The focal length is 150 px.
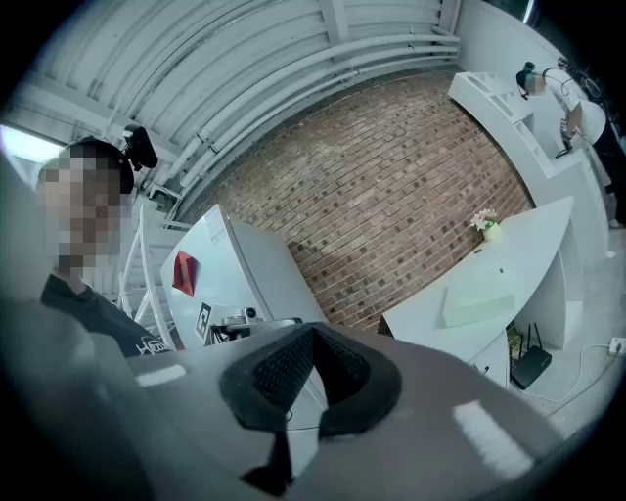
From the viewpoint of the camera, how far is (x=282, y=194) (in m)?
1.081

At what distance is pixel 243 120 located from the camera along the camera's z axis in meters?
0.925

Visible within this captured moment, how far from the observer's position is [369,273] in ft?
2.928

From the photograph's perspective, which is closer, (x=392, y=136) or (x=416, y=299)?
(x=416, y=299)

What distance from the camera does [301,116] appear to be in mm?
1103

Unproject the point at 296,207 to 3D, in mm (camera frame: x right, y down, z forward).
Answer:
(-115, -303, 1043)

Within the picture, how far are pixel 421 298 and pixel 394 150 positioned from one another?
3.358 ft

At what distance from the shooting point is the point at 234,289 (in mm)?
414

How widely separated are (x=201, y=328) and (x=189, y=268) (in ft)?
1.175

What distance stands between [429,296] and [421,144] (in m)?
1.085

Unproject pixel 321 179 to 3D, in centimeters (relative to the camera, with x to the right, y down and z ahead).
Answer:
(6.2, -50.8, 101.2)

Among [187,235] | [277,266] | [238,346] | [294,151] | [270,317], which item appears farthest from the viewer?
[294,151]

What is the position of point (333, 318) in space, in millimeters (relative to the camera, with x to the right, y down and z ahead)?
(134, 455, 927)

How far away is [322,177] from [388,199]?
48.7cm

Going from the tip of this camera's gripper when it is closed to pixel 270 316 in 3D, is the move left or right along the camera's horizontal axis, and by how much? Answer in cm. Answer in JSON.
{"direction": "left", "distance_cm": 12.3}

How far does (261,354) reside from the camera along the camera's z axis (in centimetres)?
6.7

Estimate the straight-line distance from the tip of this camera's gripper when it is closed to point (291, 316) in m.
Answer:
0.491

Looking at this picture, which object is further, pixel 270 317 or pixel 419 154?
pixel 419 154

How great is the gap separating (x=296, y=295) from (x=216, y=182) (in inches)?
55.88

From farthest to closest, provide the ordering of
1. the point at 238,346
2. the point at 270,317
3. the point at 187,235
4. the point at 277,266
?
the point at 277,266, the point at 187,235, the point at 270,317, the point at 238,346

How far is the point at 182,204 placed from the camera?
4.748 ft

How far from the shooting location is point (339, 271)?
37.00 inches

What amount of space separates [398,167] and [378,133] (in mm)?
346

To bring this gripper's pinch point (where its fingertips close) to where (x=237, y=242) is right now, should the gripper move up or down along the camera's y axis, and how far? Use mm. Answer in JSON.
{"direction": "up", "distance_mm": 80}

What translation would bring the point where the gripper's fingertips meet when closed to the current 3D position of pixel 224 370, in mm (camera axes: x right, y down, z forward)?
(-31, -2, -59)

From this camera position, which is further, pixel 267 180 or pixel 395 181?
pixel 267 180

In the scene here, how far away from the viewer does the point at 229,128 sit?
93.9cm
